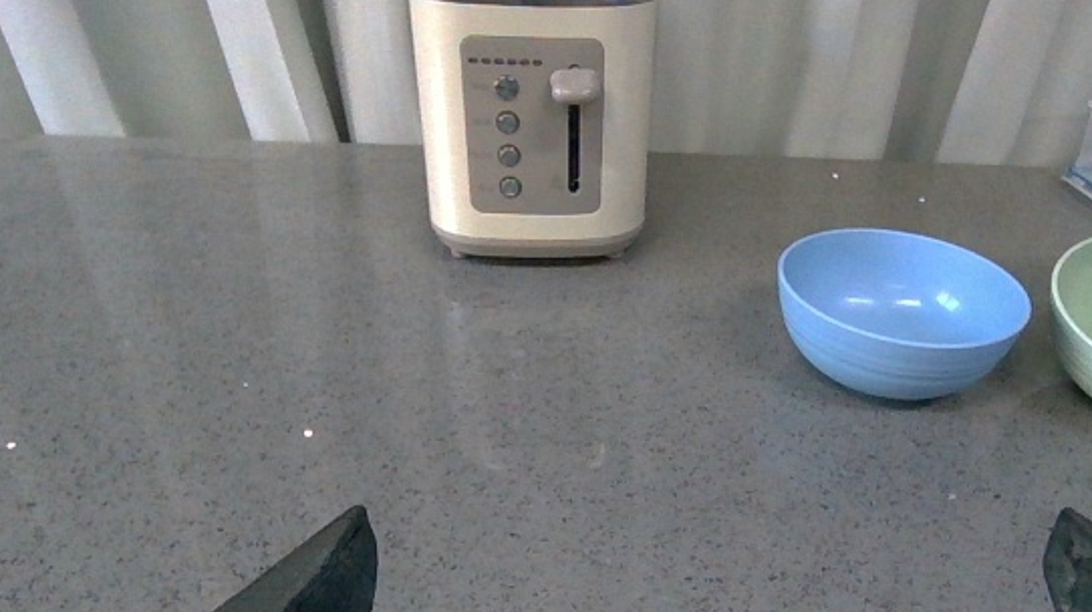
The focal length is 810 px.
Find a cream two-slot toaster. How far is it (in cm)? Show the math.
Pixel: (532, 29)
Endpoints: (420, 98), (649, 98)
Apparent size = 649 - 420 = 229 px
True size ≈ 14.2 cm
Depth = focal length * true size / apparent size = 810 * 14.2 / 229 = 50.2 cm
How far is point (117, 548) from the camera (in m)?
0.328
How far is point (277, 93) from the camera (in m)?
0.728
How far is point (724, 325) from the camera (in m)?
0.500
